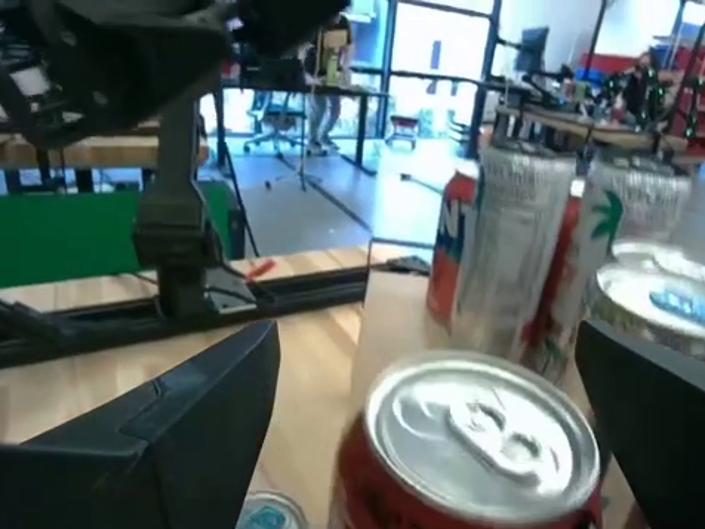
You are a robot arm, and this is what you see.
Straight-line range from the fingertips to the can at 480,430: 2 cm.
